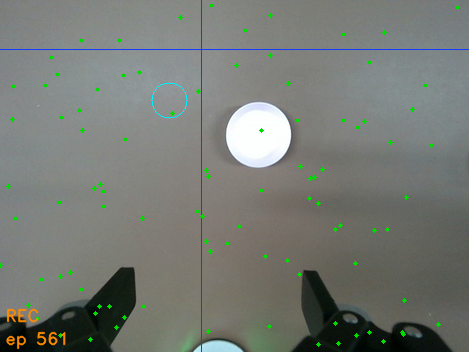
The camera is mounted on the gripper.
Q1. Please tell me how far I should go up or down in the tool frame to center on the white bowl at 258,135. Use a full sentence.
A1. The up/down offset of the white bowl at 258,135 from the tool axis, in the tool frame, is 11.3 cm up.

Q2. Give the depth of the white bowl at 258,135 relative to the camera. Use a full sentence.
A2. The depth at the white bowl at 258,135 is 56.1 cm.

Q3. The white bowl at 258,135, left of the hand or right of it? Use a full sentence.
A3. For alignment with the white bowl at 258,135, the direction of travel is right.

